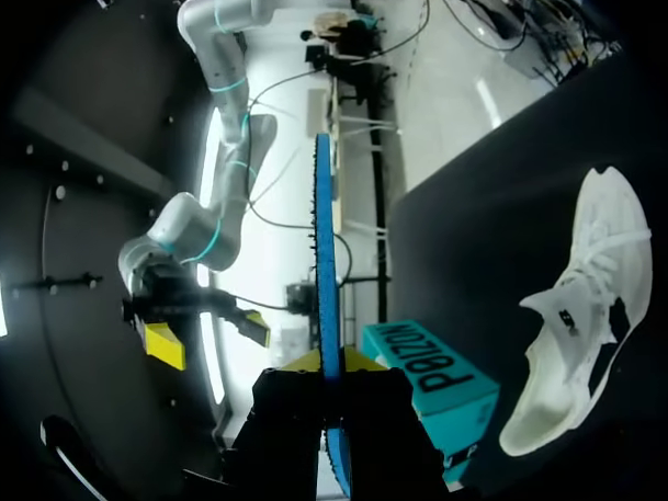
Query: From where this photo was taken, how far away is the spot at (267,235)?
Result: That's 3.02 meters.
Query: Tell me how far into the scene the spot at (296,111) sits, measured from the camera.
Result: I'd say 3.18 meters.
Query: Which one is more distant from the lens: the spot at (235,366) or the spot at (455,339)?
Result: The spot at (235,366) is deeper.
Query: Find the distance between the spot at (455,339) and the spot at (267,235).
Result: The distance is about 2.87 meters.
Query: Is the spot at (204,394) more distant from the camera than 4.6 meters?
Result: No
Query: Need depth of the spot at (204,329) from the camera.
Result: 2.47 meters, roughly.
Query: is the spot at (363,321) closer than 5.5 meters to the camera
Result: Yes
